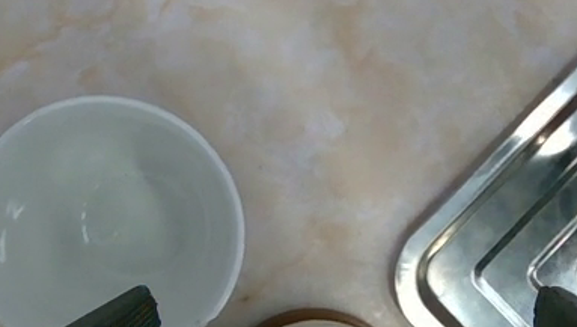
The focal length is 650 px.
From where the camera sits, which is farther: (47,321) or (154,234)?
(154,234)

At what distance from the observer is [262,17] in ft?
1.196

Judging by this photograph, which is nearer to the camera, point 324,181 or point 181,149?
point 181,149

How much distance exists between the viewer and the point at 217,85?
0.362 meters

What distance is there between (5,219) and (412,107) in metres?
0.212

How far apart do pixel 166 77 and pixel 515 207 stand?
0.207 m

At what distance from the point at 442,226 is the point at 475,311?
0.052 m

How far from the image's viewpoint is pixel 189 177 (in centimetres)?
35.2

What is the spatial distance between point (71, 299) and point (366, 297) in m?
0.153

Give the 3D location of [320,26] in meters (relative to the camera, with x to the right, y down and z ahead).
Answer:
(0.018, -0.075, 0.365)

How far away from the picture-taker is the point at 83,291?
1.085 ft

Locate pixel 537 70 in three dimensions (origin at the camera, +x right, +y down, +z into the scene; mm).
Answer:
(142, -53, 366)

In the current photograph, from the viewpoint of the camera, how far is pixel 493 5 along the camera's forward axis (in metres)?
0.368

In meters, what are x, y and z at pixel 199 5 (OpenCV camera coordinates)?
(-0.047, -0.084, 0.364)

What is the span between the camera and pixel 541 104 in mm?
361

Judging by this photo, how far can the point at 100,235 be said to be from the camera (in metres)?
0.352

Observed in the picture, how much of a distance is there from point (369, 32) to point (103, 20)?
0.143 meters

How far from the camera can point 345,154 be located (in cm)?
36.2

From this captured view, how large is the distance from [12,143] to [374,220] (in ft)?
0.605

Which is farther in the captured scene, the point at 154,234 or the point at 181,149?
the point at 154,234

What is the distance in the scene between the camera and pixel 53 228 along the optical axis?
0.340 meters
